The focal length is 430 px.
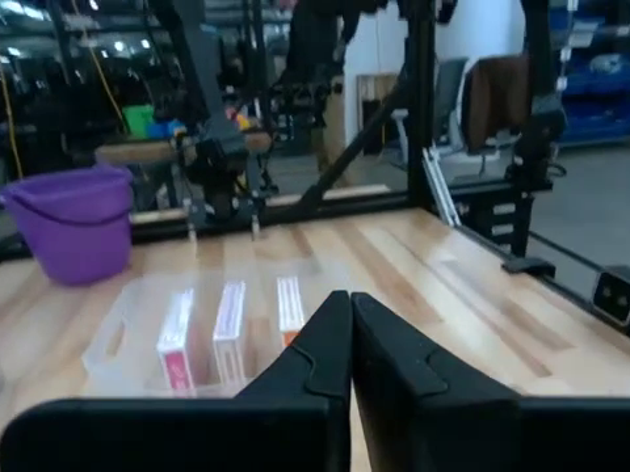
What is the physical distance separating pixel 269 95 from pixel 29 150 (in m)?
3.506

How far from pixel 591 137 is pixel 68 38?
605.7cm

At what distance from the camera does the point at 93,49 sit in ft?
14.075

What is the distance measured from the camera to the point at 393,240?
68.9cm

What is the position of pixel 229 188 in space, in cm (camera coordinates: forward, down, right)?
(73.0, -8.2, -14.7)

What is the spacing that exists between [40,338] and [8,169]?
506.9 cm

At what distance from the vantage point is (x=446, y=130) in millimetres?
3758

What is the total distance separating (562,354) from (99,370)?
39.5 cm

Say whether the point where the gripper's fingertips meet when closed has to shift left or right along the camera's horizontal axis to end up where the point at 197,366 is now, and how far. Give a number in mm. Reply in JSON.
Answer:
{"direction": "left", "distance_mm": 105}

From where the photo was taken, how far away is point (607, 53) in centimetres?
509.7

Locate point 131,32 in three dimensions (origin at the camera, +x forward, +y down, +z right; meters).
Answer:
(4.286, -2.070, -1.857)

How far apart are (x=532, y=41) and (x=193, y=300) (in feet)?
2.817

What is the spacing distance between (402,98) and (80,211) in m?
0.551

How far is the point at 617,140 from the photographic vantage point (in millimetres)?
5351

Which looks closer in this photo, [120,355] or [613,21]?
[120,355]

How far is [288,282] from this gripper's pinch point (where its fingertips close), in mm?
302

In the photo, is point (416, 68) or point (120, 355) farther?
point (416, 68)

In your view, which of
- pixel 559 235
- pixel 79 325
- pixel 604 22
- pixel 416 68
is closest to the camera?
pixel 79 325

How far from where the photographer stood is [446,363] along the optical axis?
0.067 metres

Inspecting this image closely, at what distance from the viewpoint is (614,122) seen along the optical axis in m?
5.198

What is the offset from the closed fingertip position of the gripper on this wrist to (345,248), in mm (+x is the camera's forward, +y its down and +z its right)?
(562, -1, 39)

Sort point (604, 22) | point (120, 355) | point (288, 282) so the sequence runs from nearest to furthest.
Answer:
1. point (120, 355)
2. point (288, 282)
3. point (604, 22)

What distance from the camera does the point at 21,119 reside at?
4.347 meters

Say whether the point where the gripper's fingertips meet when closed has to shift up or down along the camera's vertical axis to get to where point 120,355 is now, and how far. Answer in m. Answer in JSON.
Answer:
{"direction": "down", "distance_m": 0.078}

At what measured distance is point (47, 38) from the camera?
164.86 inches

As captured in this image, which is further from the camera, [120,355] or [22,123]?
[22,123]

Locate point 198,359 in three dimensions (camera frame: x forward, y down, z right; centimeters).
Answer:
(35.0, 10.3, -9.6)
